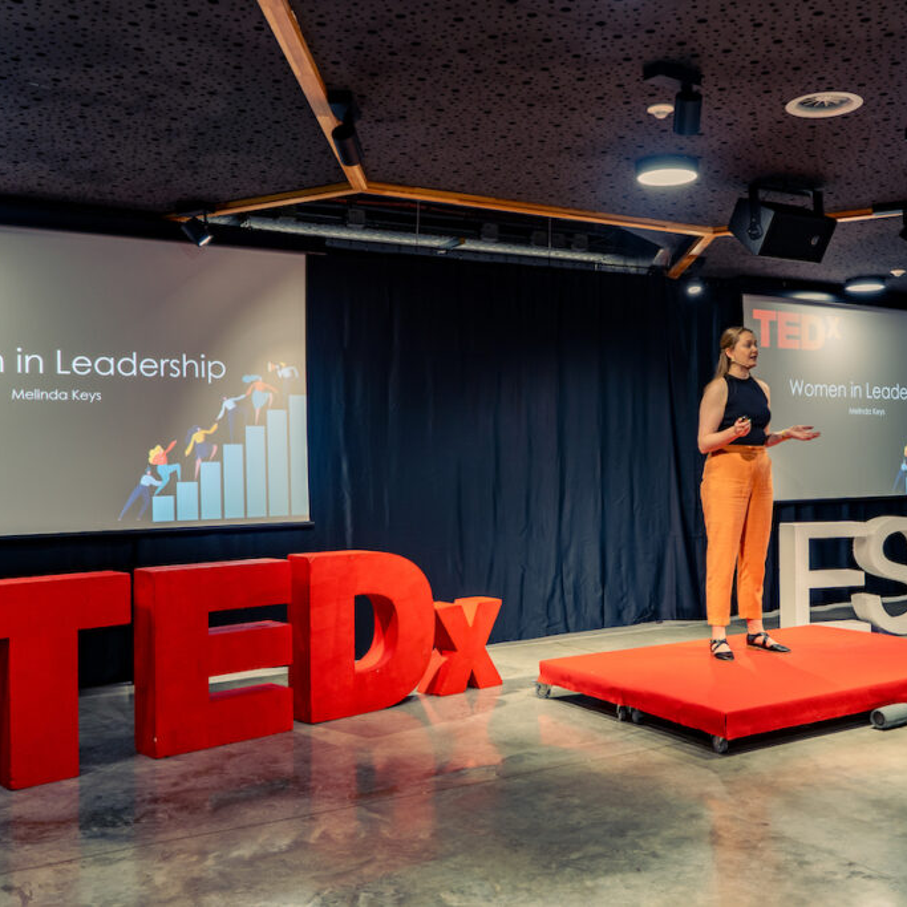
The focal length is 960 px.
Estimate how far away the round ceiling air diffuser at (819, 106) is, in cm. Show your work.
Endpoints: (784, 110), (863, 100)
Real size ≈ 30.9 cm
Size in the image = sqrt((863 - 784)^2 + (110 - 100)^2) = 80 px
Distance from the camera = focal length * real size / size in the image = 960 * 30.9 / 80 = 370.8 cm
